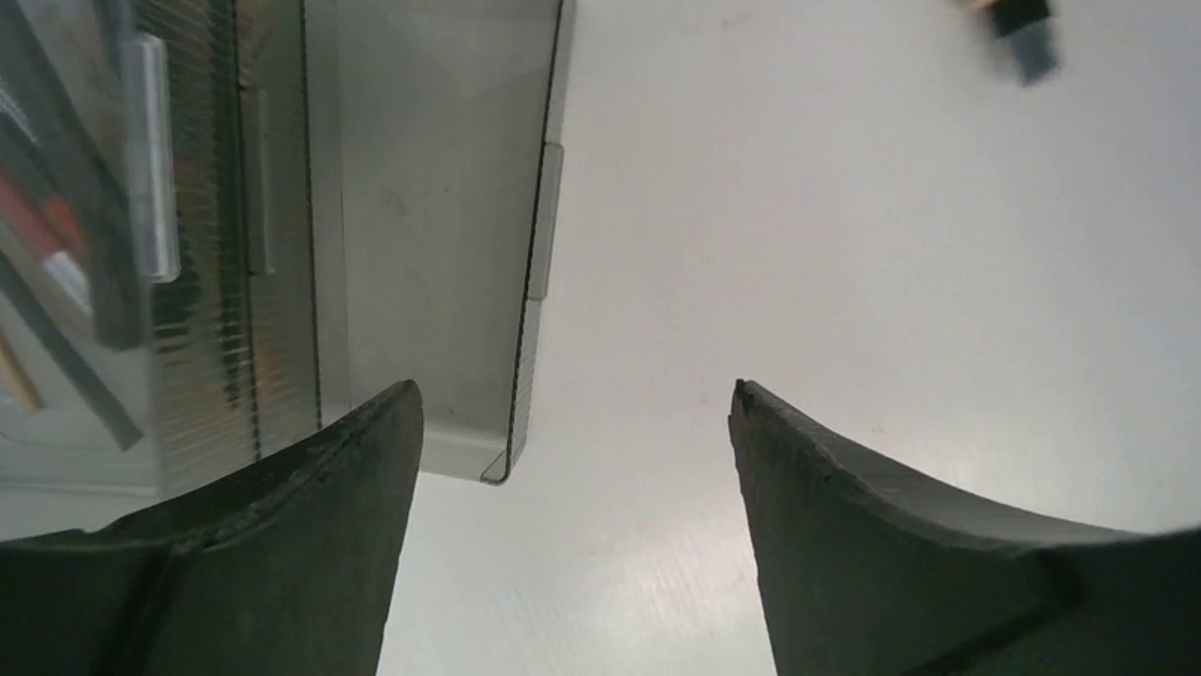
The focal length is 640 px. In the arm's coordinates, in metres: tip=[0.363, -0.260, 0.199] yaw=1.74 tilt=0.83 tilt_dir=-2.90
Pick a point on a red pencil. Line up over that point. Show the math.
Red pencil: pixel (39, 234)
Going straight down, the gripper lands at: (607, 333)
Gap right in the picture ≈ -0.202 m
Gap up in the picture ≈ 0.046 m
Picture right, in the arm's axes = (cos(yaw), sin(yaw)) = (cos(1.74), sin(1.74)) = (-0.168, 0.986)
Picture up, in the arm's axes = (-sin(yaw), cos(yaw)) = (-0.986, -0.168)
Move = gap right · picture right + gap up · picture up = -0.202 · (-0.168, 0.986) + 0.046 · (-0.986, -0.168) = (-0.011, -0.207) m
Goal = tip + move = (0.363, -0.260) + (-0.011, -0.207) = (0.352, -0.467) m
Length of the move = √((-0.011)² + (-0.207)²) = 0.207 m
Lined up already (within 0.02 m)? 0.207 ≥ 0.02, so no
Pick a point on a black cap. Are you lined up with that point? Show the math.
Black cap: pixel (1020, 14)
Going straight down, the gripper lands at: (607, 333)
Gap right in the picture ≈ 0.185 m
Gap up in the picture ≈ 0.145 m
Picture right, in the arm's axes = (cos(yaw), sin(yaw)) = (cos(1.74), sin(1.74)) = (-0.168, 0.986)
Picture up, in the arm's axes = (-sin(yaw), cos(yaw)) = (-0.986, -0.168)
Move = gap right · picture right + gap up · picture up = 0.185 · (-0.168, 0.986) + 0.145 · (-0.986, -0.168) = (-0.174, 0.158) m
Goal = tip + move = (0.363, -0.260) + (-0.174, 0.158) = (0.189, -0.102) m
Length of the move = √((-0.174)² + 0.158²) = 0.235 m
Lined up (within 0.02 m)? 0.235 ≥ 0.02, so no
